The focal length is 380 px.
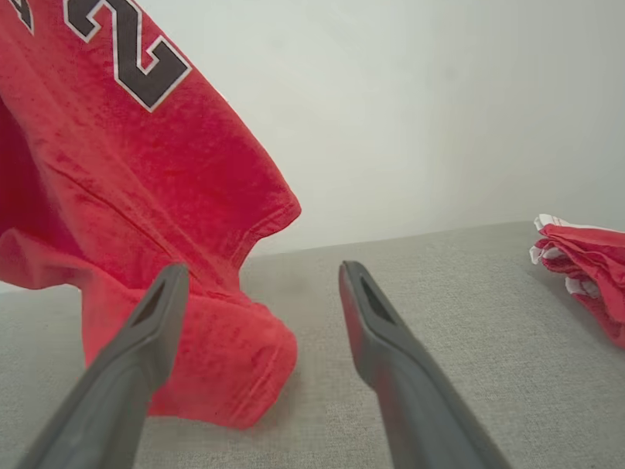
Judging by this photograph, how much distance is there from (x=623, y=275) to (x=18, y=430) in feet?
1.515

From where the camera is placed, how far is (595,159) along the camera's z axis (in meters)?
0.666

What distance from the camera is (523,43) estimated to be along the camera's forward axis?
0.606 m

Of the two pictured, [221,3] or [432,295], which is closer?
[432,295]

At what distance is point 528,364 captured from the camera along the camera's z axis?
27.4 centimetres

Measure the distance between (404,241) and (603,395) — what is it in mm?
287

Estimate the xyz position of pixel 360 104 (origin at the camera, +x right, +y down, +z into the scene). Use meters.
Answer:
(0.075, -0.207, 0.624)

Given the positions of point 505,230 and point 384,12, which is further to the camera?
point 384,12

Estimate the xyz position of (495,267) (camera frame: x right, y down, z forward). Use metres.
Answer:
(0.191, 0.035, 0.409)

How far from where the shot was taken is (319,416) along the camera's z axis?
0.247 metres

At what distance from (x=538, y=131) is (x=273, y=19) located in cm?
45.6

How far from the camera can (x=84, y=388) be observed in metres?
0.064

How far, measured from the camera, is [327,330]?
32.8 centimetres

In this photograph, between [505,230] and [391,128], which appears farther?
[391,128]

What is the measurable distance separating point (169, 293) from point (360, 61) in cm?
59.3

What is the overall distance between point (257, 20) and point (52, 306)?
49.9 cm

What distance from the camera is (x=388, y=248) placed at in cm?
49.2

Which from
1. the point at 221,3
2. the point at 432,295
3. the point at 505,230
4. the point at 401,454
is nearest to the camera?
the point at 401,454

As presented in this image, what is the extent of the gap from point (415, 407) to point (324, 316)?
11.24 inches

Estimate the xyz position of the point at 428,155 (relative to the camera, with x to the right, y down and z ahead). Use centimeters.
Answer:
(19.1, -13.1, 65.3)

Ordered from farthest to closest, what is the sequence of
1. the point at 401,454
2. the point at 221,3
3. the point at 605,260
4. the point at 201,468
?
the point at 221,3
the point at 605,260
the point at 201,468
the point at 401,454

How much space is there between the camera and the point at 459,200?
680 mm

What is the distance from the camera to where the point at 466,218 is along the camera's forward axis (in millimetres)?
689
